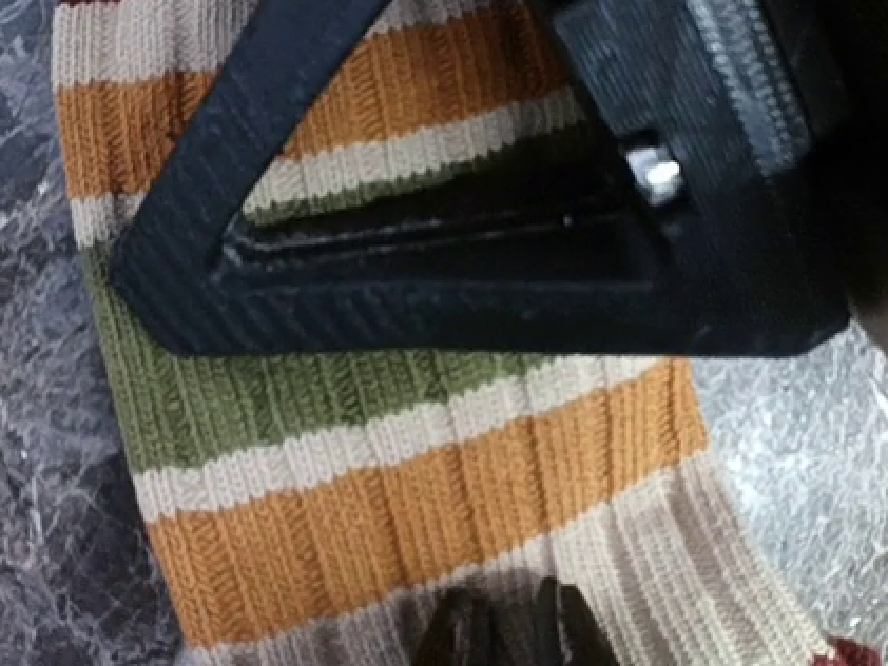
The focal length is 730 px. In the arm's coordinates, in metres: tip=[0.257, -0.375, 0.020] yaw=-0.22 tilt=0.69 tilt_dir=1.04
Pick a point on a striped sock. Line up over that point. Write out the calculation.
Striped sock: pixel (319, 492)
Where the gripper would land: (512, 609)
Gap right in the picture ≈ -0.026 m
Gap up in the picture ≈ 0.018 m
Picture right, in the arm's axes = (cos(yaw), sin(yaw)) = (cos(-0.22), sin(-0.22)) = (0.976, -0.218)
Picture up, in the arm's axes = (-sin(yaw), cos(yaw)) = (0.218, 0.976)
Move = gap right × picture right + gap up × picture up = -0.026 × (0.976, -0.218) + 0.018 × (0.218, 0.976) = (-0.021, 0.023) m
Target = tip + move = (0.257, -0.375) + (-0.021, 0.023) = (0.236, -0.352) m
Distance to move = √((-0.021)² + 0.023²) = 0.031 m
Lined up already (within 0.02 m)? 0.031 ≥ 0.02, so no
